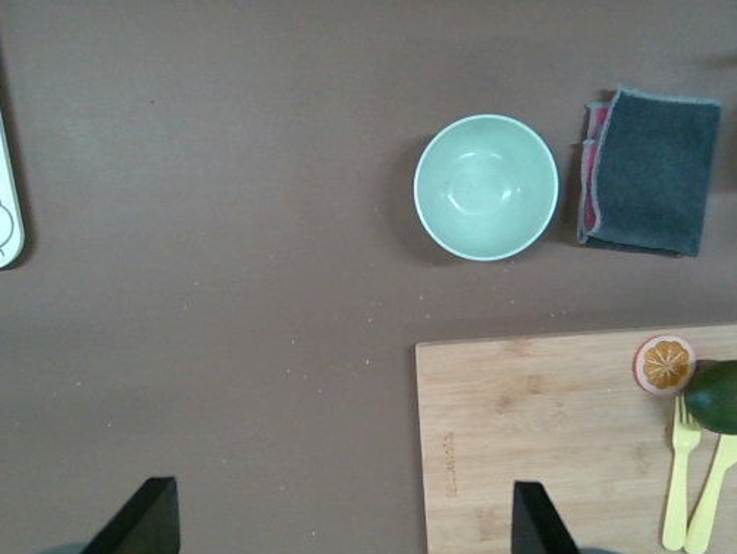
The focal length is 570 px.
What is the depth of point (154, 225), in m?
0.53
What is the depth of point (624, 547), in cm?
56.6
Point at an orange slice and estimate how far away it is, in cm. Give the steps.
Location: (664, 366)
Edges: (657, 394), (671, 336)
Apparent size = √((671 - 657)² + (394 - 336)²) = 60 px
Physical size ≈ 5.7 cm
Distance from the camera = focal length × physical size / apparent size = 570 × 5.7 / 60 = 54.1 cm
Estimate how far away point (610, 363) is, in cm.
53.6
